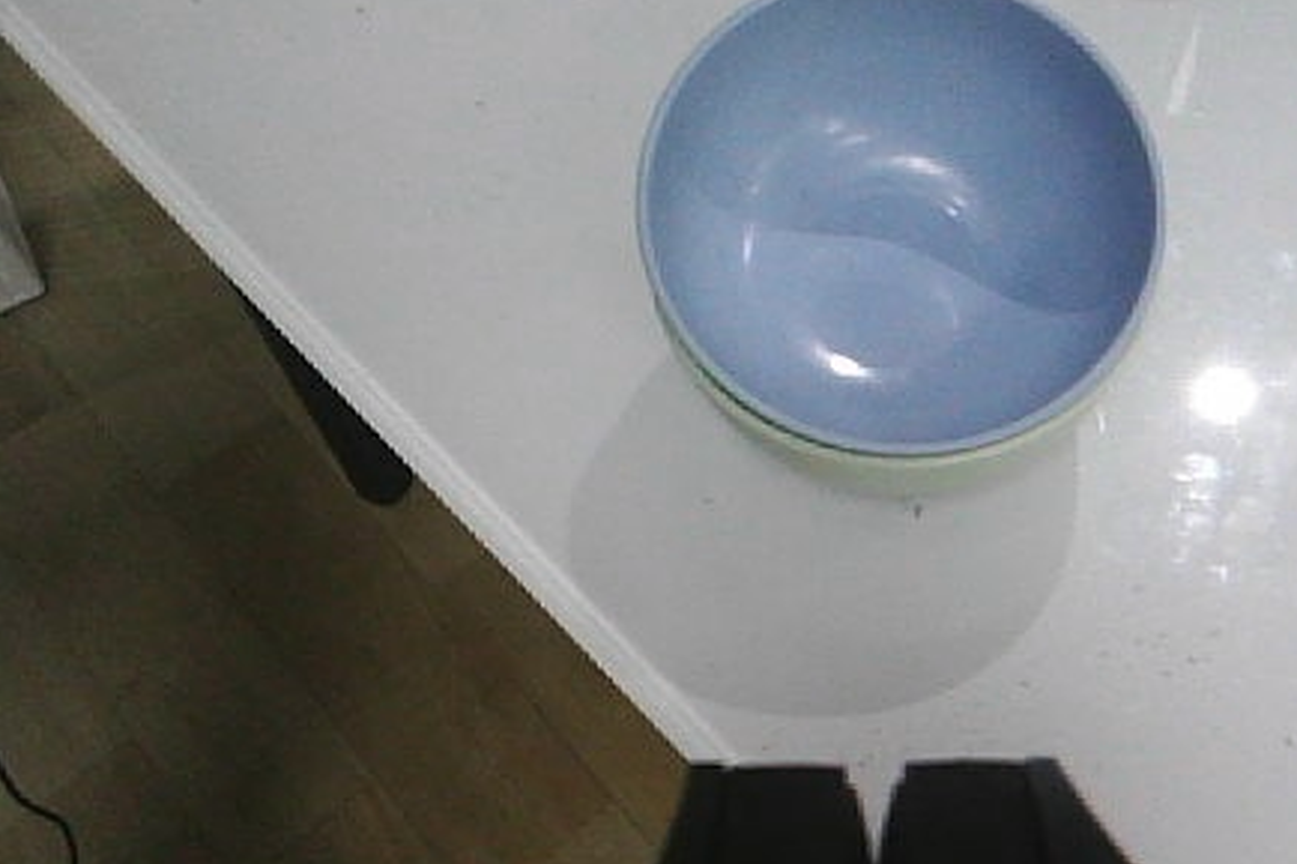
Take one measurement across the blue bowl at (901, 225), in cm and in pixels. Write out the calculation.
Physical size ≈ 13.2 cm
Edges: (641, 212), (1158, 212)
Size in the image = 1158 - 641 = 517 px
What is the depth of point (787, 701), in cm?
38.9
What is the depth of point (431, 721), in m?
1.207
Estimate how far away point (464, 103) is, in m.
0.488
